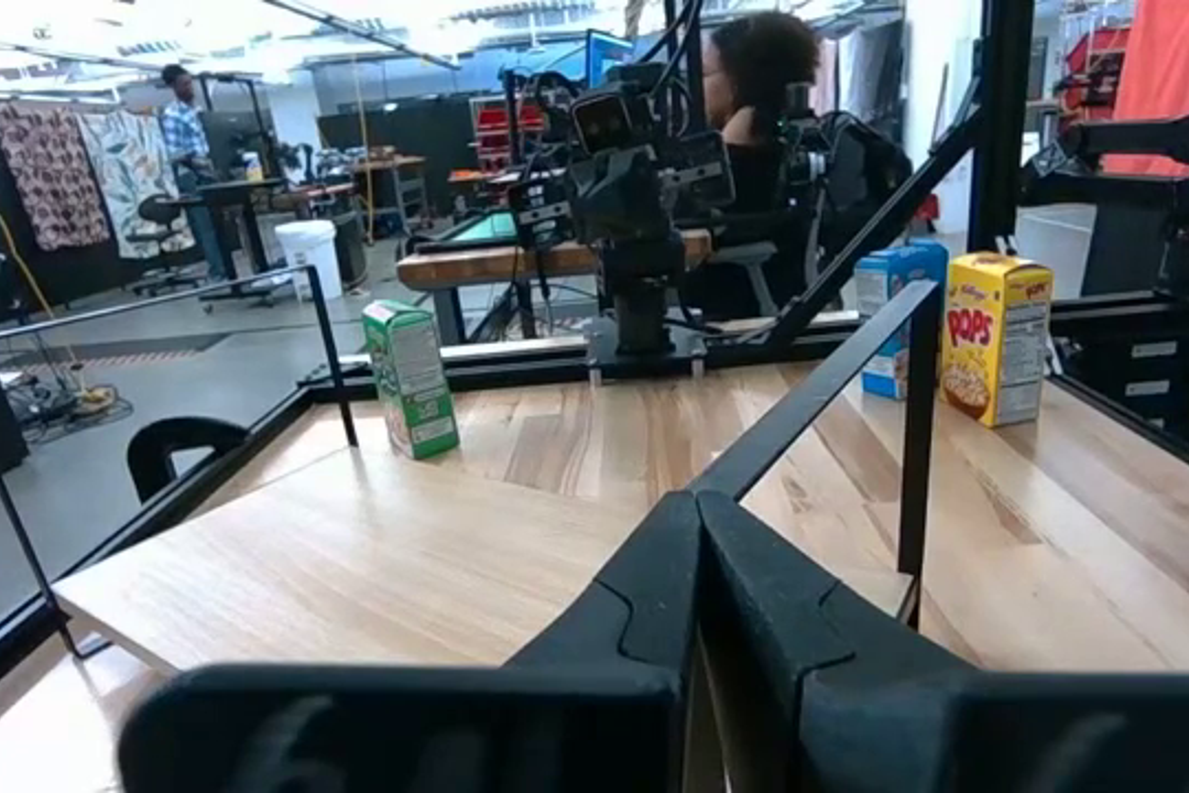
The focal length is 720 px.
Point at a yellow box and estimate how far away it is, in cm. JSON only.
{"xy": [1000, 285], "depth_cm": 53.0}
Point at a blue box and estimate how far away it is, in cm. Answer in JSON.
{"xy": [899, 265], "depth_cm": 60.9}
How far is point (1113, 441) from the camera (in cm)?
52.7
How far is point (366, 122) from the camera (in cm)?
464.3
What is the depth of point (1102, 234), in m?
3.324
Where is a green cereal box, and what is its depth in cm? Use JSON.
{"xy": [399, 331], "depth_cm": 56.9}
